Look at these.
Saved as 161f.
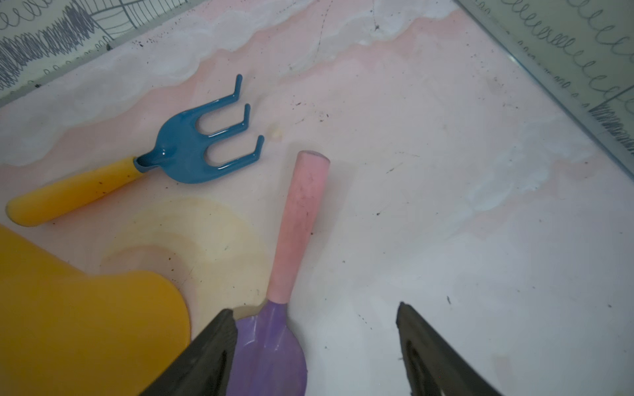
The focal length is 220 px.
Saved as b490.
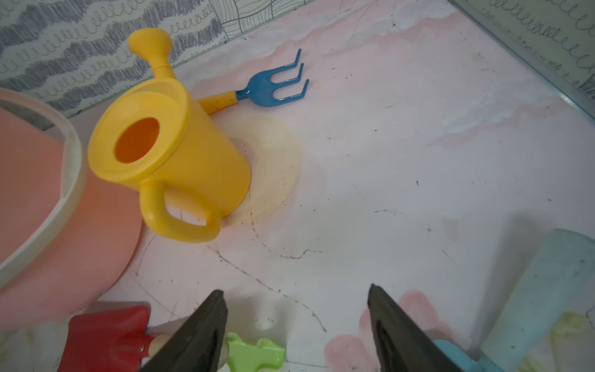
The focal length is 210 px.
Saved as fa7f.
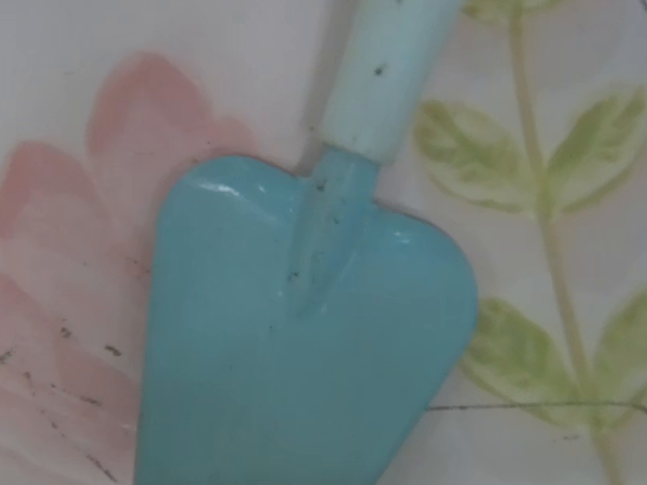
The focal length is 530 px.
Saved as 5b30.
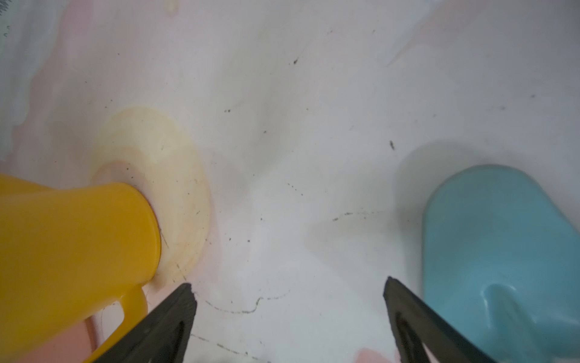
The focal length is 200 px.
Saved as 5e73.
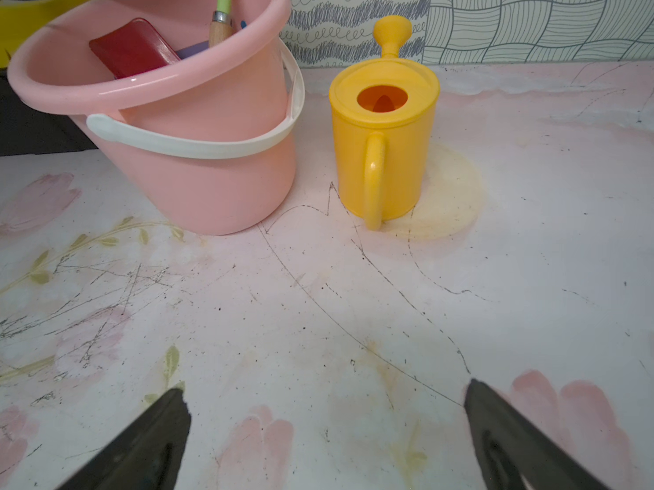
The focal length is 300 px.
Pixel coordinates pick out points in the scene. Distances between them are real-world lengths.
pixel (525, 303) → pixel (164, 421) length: 28 centimetres
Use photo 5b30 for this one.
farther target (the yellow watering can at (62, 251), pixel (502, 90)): the yellow watering can at (62, 251)
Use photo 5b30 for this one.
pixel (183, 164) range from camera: 16 centimetres
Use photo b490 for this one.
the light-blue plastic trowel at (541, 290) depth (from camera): 15 centimetres
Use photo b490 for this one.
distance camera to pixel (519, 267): 17 centimetres
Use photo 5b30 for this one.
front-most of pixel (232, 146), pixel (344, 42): pixel (344, 42)
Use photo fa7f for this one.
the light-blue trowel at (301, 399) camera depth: 12 centimetres
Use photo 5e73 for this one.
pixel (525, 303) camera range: 26 centimetres
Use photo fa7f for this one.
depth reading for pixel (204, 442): 12 centimetres
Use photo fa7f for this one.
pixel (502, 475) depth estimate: 13 centimetres
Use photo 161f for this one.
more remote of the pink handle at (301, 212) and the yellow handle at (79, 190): the yellow handle
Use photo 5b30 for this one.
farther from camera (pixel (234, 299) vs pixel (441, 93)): pixel (234, 299)
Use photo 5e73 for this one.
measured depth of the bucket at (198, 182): 25 centimetres
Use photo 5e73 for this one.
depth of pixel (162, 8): 30 centimetres
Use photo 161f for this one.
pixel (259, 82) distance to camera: 22 centimetres
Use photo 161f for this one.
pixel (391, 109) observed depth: 20 centimetres
